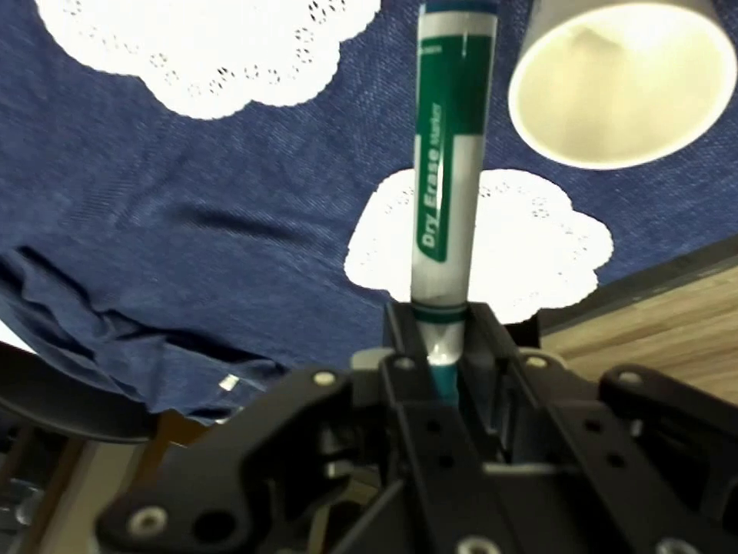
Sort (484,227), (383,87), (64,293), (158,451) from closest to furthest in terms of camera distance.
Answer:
(383,87) → (484,227) → (64,293) → (158,451)

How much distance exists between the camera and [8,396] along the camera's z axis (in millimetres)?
1294

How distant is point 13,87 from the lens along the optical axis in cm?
45.2

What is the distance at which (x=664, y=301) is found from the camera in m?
1.76

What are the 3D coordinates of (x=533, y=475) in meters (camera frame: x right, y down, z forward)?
(0.027, 0.033, 0.097)

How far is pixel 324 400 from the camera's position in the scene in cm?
11.2

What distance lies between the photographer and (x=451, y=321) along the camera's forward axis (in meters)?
0.16

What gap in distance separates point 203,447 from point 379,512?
3.3 centimetres

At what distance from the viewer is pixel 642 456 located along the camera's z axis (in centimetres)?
9.3

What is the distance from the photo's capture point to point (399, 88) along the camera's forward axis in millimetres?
389

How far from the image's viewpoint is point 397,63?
1.220ft

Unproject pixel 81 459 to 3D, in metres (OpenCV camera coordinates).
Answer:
(-1.658, 1.056, 3.157)

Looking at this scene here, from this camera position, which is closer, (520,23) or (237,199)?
(520,23)

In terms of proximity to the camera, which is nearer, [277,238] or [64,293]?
[277,238]

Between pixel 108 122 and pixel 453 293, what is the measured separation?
0.41 m

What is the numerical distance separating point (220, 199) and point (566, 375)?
45.0 cm

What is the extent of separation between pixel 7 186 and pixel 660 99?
0.60 m
